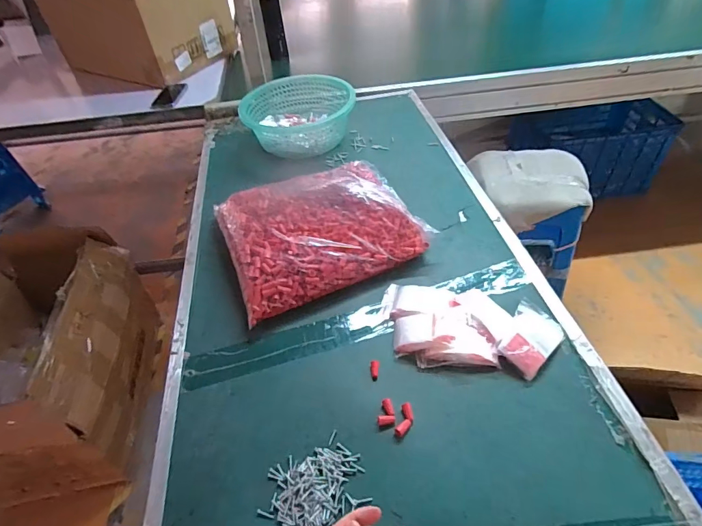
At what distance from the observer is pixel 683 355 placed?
4.692 feet

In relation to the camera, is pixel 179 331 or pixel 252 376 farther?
pixel 179 331

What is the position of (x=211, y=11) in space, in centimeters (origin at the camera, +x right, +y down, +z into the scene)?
(-47.1, -85.1, 143.7)

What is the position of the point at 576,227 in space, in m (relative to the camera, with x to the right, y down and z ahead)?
(0.663, -0.105, 1.258)

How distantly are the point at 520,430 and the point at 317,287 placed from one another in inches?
13.85

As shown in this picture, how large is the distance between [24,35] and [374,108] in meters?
1.543

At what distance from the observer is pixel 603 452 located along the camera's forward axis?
0.509m

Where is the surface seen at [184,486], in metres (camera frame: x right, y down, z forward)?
(-0.200, 0.268, 0.513)

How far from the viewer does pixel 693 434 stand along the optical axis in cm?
102.8

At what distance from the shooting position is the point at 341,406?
56.9cm

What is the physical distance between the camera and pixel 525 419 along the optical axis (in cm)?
54.7

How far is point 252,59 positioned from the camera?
1131 mm

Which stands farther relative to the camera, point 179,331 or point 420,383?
point 179,331

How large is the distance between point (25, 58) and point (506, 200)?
76.17 inches

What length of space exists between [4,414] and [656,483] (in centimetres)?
119.7

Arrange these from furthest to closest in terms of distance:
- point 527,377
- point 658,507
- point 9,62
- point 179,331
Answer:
point 9,62
point 179,331
point 527,377
point 658,507

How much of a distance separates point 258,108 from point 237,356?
694mm

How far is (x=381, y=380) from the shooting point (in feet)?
1.954

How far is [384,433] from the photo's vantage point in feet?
1.779

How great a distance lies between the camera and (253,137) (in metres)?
1.100

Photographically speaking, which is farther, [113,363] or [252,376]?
[113,363]

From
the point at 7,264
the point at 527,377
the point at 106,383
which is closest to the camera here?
the point at 527,377

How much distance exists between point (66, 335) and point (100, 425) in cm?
25.5
